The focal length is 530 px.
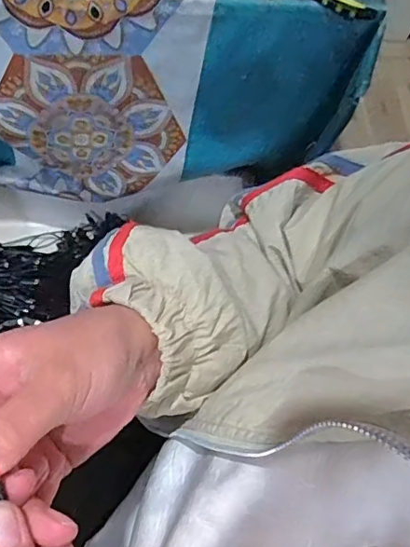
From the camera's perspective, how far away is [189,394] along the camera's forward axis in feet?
0.99

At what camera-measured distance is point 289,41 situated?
705 mm

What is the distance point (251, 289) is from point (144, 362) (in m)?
0.10

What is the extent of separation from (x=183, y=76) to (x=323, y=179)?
40.5 centimetres

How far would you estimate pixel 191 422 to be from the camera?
0.32m

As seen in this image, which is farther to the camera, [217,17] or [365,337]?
[217,17]

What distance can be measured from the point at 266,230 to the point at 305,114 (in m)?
0.49

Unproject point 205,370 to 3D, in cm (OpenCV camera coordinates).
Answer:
(-0.1, 5.4, 29.6)

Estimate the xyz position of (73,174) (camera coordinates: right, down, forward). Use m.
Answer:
(-0.219, -0.162, 0.865)

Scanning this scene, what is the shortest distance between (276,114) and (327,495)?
25.73 inches

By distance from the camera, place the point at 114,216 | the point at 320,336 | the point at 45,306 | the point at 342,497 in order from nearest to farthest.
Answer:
the point at 342,497 → the point at 320,336 → the point at 45,306 → the point at 114,216

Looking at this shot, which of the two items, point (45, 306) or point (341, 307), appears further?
point (45, 306)

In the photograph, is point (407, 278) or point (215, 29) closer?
point (407, 278)

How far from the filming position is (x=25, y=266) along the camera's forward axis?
2.719 feet

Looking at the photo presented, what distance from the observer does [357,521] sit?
232 millimetres

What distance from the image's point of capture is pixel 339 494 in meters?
0.24

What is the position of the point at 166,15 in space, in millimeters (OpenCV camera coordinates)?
(-50, -305, 656)

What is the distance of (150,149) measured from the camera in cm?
83.4

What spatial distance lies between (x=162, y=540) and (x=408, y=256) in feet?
0.67

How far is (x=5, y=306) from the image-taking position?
734mm

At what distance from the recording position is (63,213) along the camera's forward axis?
3.409 ft

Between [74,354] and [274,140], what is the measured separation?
0.68 m

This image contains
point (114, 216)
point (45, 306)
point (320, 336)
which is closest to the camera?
point (320, 336)
